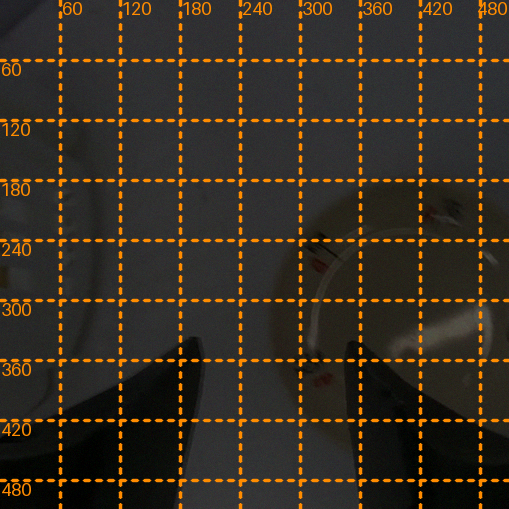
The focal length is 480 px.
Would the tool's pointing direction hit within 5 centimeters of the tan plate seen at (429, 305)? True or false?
False.

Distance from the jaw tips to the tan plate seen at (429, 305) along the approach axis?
9.0 centimeters.

